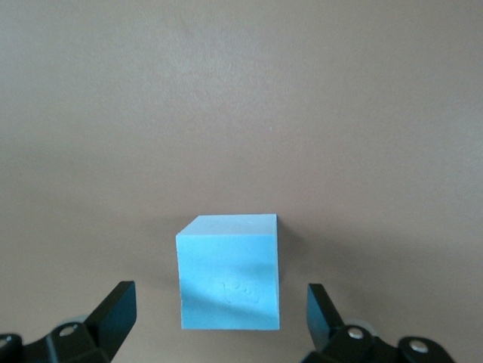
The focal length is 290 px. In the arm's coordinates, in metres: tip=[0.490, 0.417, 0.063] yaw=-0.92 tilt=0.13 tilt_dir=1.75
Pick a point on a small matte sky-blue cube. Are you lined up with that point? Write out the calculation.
Small matte sky-blue cube: at (227, 252)
Going straight down, the gripper lands at: (225, 285)
Offset right in the picture: about 0.001 m
Offset up in the picture: about 0.019 m
Picture right, in the arm's axes = (cos(yaw), sin(yaw)) = (cos(-0.92), sin(-0.92)) = (0.606, -0.796)
Picture up, in the arm's axes = (-sin(yaw), cos(yaw)) = (0.796, 0.606)
Move = offset right * picture right + offset up * picture up = 0.001 * (0.606, -0.796) + 0.019 * (0.796, 0.606) = (0.016, 0.011) m
Target = tip + move = (0.490, 0.417) + (0.016, 0.011) = (0.506, 0.428) m
Distance to move = sqrt(0.016^2 + 0.011^2) = 0.019 m
Lined up (within 0.02 m)? 0.019 < 0.02, so yes
